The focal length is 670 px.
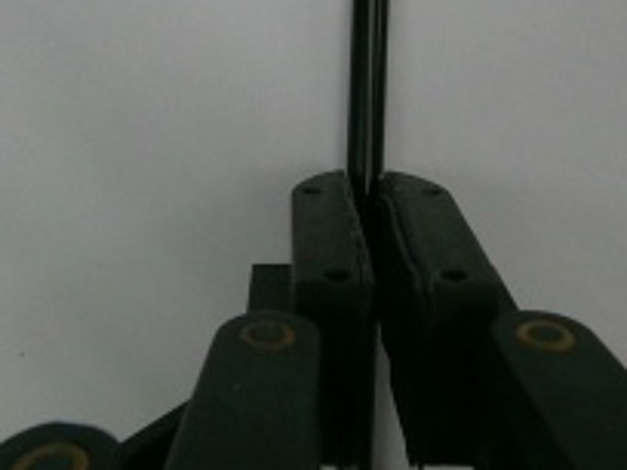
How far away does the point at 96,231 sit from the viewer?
110 mm

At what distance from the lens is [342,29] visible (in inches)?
4.21

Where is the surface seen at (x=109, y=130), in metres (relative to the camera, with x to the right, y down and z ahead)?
(-0.034, -0.017, 0.108)

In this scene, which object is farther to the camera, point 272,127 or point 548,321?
point 272,127

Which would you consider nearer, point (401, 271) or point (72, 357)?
point (401, 271)

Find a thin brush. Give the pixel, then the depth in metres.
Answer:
(364,4), 0.106 metres

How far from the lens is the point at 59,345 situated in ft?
0.367

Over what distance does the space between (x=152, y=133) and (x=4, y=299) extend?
0.121ft

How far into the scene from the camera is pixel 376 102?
10.7 cm

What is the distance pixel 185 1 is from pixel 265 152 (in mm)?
28

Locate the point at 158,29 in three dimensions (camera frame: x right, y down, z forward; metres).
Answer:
(-0.025, -0.034, 0.107)

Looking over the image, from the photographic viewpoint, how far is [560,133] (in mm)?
109

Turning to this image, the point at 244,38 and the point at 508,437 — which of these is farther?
the point at 244,38

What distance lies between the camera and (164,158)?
0.109 metres

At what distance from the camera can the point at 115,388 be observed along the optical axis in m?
0.113

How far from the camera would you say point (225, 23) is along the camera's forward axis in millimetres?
107

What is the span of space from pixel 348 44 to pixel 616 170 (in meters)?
0.049

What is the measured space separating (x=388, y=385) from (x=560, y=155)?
48 millimetres
